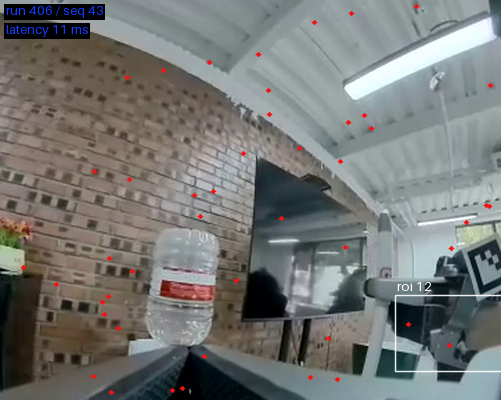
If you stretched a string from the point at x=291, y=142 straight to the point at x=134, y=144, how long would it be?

It's about 1.55 m.

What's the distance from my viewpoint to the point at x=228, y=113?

Somewhere near 1.63 m.

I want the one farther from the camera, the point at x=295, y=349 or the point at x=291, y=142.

The point at x=291, y=142 lies farther out.

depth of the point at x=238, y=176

The camera is 1.51 m from the point at x=238, y=176.

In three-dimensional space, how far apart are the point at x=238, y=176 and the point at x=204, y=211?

Looks like 0.41 m.

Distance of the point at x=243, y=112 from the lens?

The camera is 1.76 m from the point at x=243, y=112.

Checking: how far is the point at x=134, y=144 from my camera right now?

Estimated at 1.03 m.

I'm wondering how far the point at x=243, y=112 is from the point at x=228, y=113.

Somewhere around 0.19 m.

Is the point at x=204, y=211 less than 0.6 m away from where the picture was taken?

no

